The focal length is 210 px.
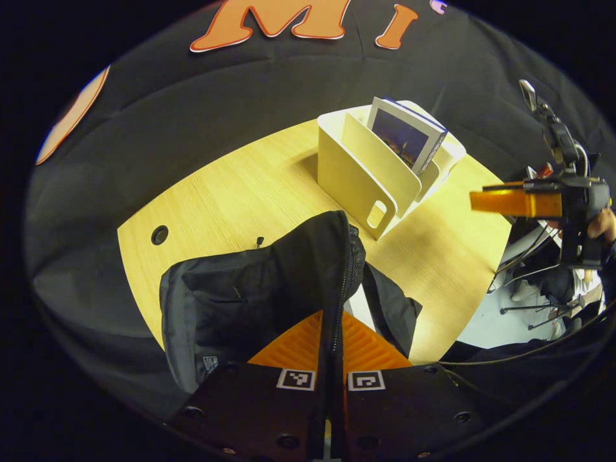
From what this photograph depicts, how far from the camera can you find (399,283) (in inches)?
14.53

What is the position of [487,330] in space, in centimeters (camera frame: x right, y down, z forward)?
(130.5, 83.5, 89.4)

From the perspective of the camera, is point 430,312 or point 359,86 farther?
point 359,86

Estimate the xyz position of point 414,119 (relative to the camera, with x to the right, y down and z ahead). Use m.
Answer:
(0.183, -0.229, 0.279)

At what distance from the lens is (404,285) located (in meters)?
0.366

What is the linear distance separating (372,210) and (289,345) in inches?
13.86

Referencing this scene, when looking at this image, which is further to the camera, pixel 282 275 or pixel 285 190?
pixel 285 190

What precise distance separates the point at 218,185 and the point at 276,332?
410 millimetres

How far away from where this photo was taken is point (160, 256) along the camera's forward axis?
38.8cm

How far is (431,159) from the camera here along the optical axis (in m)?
0.326

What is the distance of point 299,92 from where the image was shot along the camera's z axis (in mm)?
455

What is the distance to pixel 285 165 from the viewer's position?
0.518 metres

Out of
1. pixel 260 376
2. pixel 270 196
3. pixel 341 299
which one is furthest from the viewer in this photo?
pixel 270 196

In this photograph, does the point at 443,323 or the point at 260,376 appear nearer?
the point at 260,376

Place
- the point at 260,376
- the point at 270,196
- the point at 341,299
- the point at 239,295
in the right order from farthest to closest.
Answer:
the point at 270,196, the point at 239,295, the point at 341,299, the point at 260,376

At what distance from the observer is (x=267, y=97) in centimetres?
41.5

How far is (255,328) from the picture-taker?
29.0cm

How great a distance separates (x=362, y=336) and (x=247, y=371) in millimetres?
66

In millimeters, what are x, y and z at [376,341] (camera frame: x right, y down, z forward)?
(36, 68, 92)

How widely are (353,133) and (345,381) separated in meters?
0.446

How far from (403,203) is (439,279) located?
20.8cm

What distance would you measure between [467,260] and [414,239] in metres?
0.165

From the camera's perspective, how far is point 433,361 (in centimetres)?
27.7
